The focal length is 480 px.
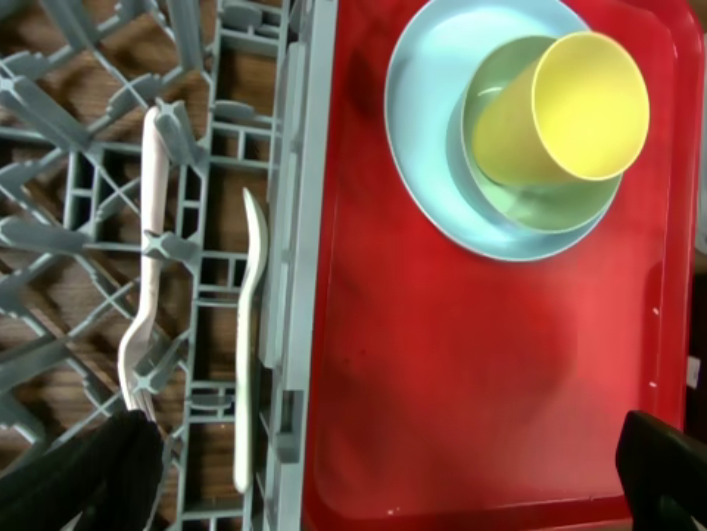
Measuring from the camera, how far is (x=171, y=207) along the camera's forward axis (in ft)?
0.878

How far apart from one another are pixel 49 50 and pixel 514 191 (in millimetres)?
269

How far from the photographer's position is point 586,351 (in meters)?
0.341

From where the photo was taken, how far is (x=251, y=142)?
0.918 ft

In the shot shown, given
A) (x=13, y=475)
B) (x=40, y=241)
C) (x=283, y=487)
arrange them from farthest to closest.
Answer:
(x=40, y=241) > (x=283, y=487) > (x=13, y=475)

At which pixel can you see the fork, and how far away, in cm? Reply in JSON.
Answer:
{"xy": [152, 192], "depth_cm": 24.0}

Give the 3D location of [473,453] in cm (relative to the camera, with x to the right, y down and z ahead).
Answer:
(8.2, 12.8, 31.8)

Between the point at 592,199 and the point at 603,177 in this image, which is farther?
the point at 592,199

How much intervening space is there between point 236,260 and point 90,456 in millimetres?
198

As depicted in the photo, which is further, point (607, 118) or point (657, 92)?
point (657, 92)

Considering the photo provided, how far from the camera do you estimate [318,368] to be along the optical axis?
0.292 meters

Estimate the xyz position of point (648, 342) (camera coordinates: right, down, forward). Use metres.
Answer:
(0.231, 0.061, 0.356)

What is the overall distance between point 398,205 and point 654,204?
0.215 m

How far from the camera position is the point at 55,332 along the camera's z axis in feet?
0.849

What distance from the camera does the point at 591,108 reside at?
0.869 feet

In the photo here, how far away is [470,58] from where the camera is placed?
314 millimetres

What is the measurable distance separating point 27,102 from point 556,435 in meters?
0.357

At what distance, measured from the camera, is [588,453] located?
341 millimetres
